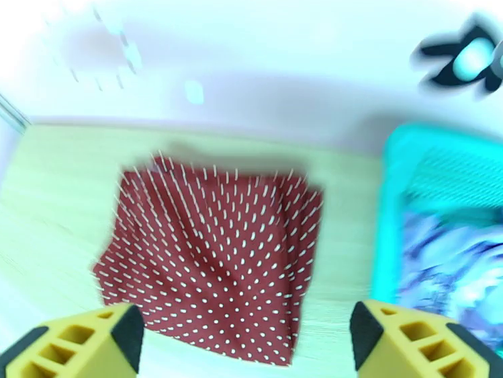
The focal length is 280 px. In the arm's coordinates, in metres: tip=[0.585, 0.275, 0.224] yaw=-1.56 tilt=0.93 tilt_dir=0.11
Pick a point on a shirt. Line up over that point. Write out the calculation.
Shirt: at (455, 272)
Going straight down, the gripper lands at: (271, 312)
Gap right in the picture ~ 0.217 m
Gap up in the picture ~ 0.011 m
Picture right, in the arm's axes = (cos(yaw), sin(yaw)) = (cos(-1.56), sin(-1.56)) = (0.011, -1.000)
Picture up, in the arm's axes = (-sin(yaw), cos(yaw)) = (1.000, 0.011)
Move = gap right * picture right + gap up * picture up = 0.217 * (0.011, -1.000) + 0.011 * (1.000, 0.011) = (0.013, -0.217) m
Target = tip + move = (0.585, 0.275) + (0.013, -0.217) = (0.598, 0.058) m
Distance to move = sqrt(0.013**2 + (-0.217)**2) = 0.217 m
Lined up already (within 0.02 m)? 0.217 >= 0.02, so no
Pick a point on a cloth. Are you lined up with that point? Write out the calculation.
Cloth: at (211, 258)
Going straight down, the gripper lands at: (271, 312)
Gap right in the picture ~ -0.058 m
Gap up in the picture ~ 0.057 m
Picture right, in the arm's axes = (cos(yaw), sin(yaw)) = (cos(-1.56), sin(-1.56)) = (0.011, -1.000)
Picture up, in the arm's axes = (-sin(yaw), cos(yaw)) = (1.000, 0.011)
Move = gap right * picture right + gap up * picture up = -0.058 * (0.011, -1.000) + 0.057 * (1.000, 0.011) = (0.056, 0.059) m
Target = tip + move = (0.585, 0.275) + (0.056, 0.059) = (0.641, 0.334) m
Distance to move = sqrt(0.056**2 + 0.059**2) = 0.081 m
Lined up (within 0.02 m)? 0.081 >= 0.02, so no
